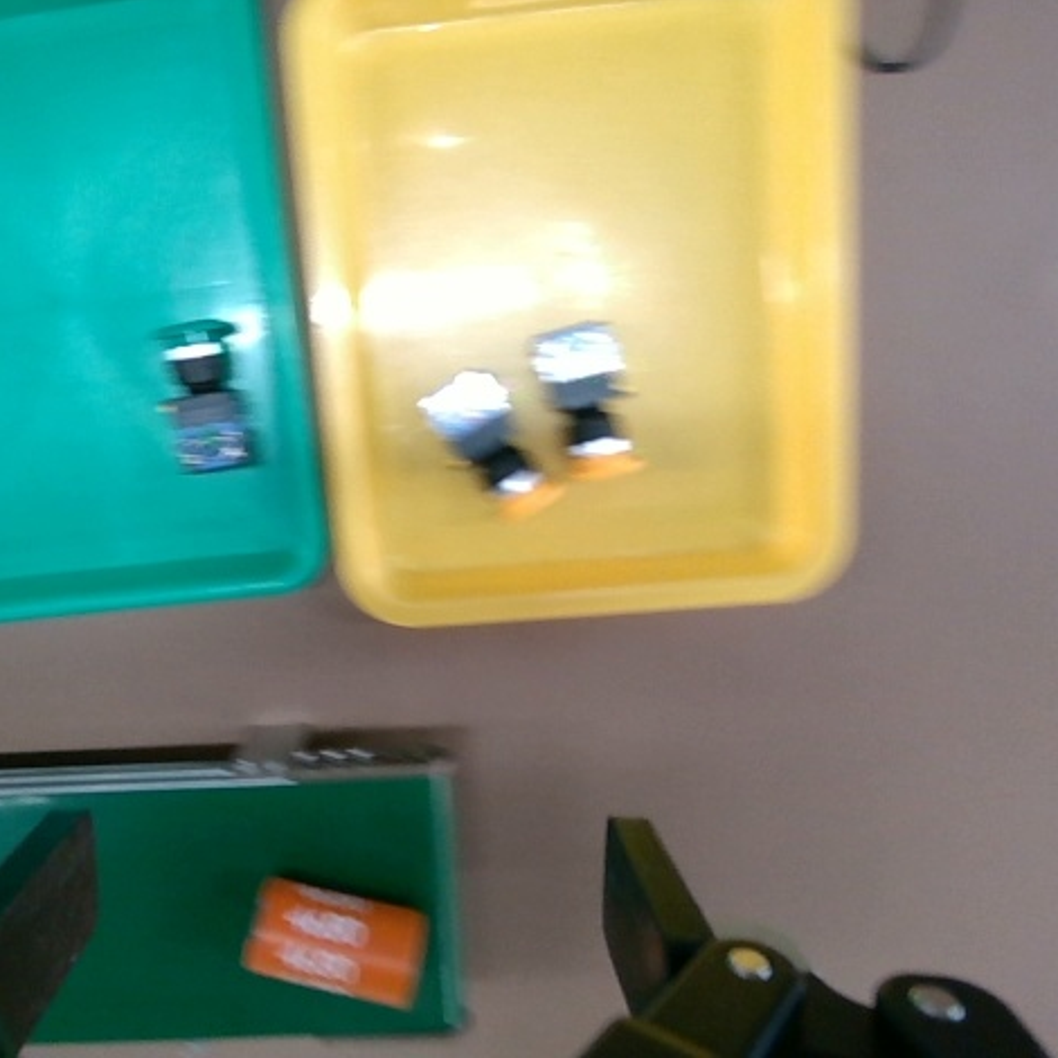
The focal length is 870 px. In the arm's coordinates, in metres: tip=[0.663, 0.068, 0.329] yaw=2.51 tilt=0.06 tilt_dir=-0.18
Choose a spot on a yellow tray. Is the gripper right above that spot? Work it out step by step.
Yellow tray: pixel (532, 156)
Spot straight below the gripper: (423, 544)
Error right in the picture ≈ 0.057 m
Error up in the picture ≈ 0.204 m
Picture right, in the arm's axes = (cos(yaw), sin(yaw)) = (cos(2.51), sin(2.51)) = (-0.807, 0.590)
Picture up, in the arm's axes = (-sin(yaw), cos(yaw)) = (-0.590, -0.807)
Move = error right × picture right + error up × picture up = 0.057 × (-0.807, 0.590) + 0.204 × (-0.590, -0.807) = (-0.166, -0.131) m
New position = tip + move = (0.663, 0.068) + (-0.166, -0.131) = (0.497, -0.063) m
Length of the move = √((-0.166)² + (-0.131)²) = 0.211 m
Lined up (within 0.02 m)? 0.211 ≥ 0.02, so no
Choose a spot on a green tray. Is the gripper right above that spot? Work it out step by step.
Green tray: pixel (32, 158)
Spot straight below the gripper: (423, 544)
Error right in the picture ≈ -0.206 m
Error up in the picture ≈ 0.210 m
Picture right, in the arm's axes = (cos(yaw), sin(yaw)) = (cos(2.51), sin(2.51)) = (-0.807, 0.590)
Picture up, in the arm's axes = (-sin(yaw), cos(yaw)) = (-0.590, -0.807)
Move = error right × picture right + error up × picture up = -0.206 × (-0.807, 0.590) + 0.210 × (-0.590, -0.807) = (0.042, -0.291) m
New position = tip + move = (0.663, 0.068) + (0.042, -0.291) = (0.705, -0.223) m
Length of the move = √(0.042² + (-0.291)²) = 0.294 m
Lined up (within 0.02 m)? 0.294 ≥ 0.02, so no
